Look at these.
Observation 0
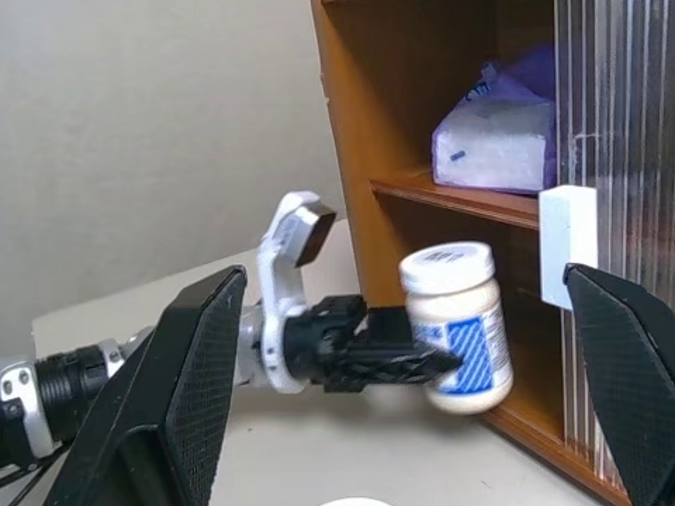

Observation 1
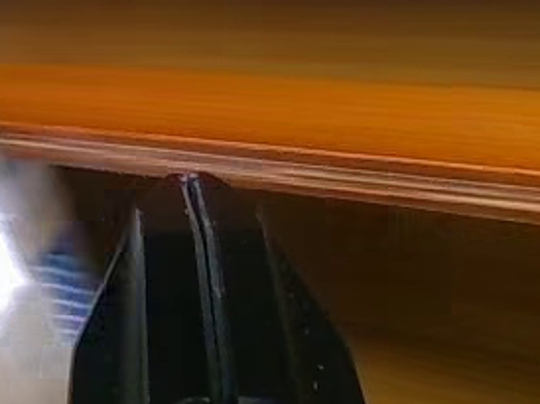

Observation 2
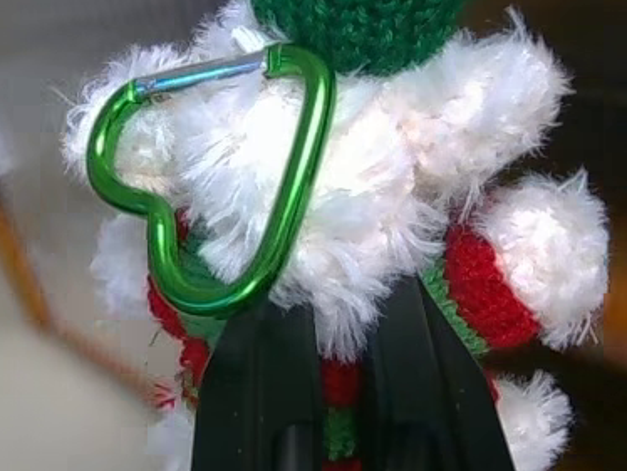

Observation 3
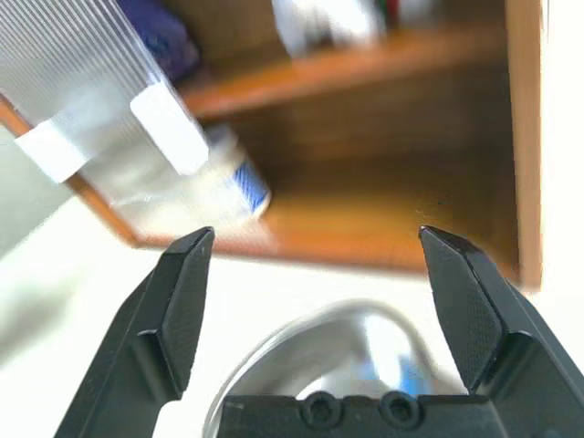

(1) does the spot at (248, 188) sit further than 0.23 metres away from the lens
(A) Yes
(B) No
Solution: A
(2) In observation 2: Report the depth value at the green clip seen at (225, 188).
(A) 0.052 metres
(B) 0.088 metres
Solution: B
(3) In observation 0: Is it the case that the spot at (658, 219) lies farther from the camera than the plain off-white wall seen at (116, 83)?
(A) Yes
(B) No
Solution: B
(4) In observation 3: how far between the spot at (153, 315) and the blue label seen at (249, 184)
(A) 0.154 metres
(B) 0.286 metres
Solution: B
